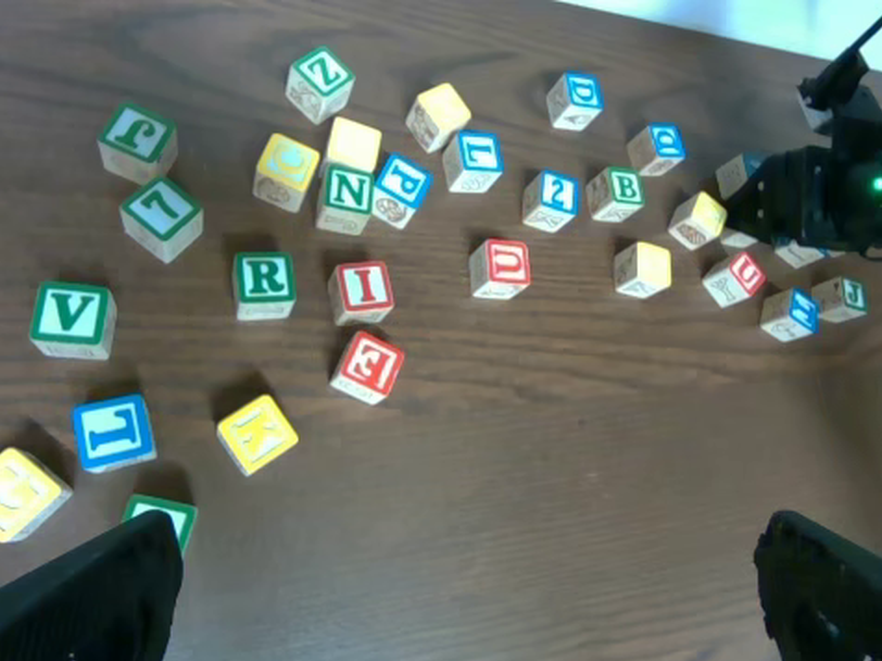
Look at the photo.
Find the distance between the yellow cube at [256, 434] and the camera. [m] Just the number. 0.307
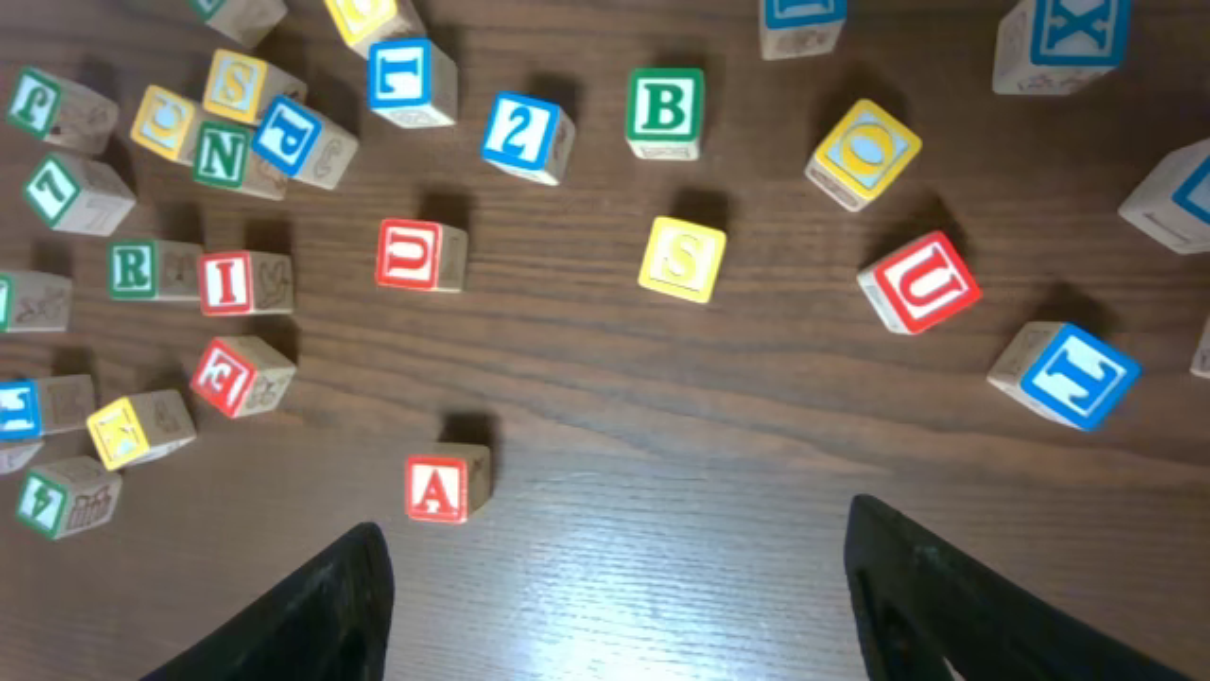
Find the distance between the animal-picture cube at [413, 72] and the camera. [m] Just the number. 0.272
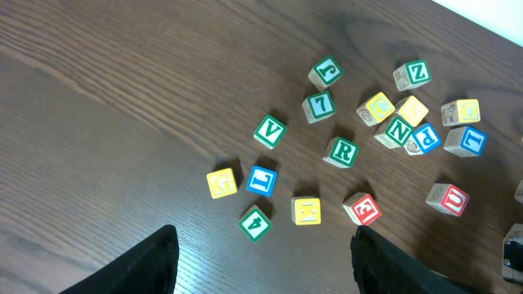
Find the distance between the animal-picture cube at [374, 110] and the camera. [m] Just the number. 0.334
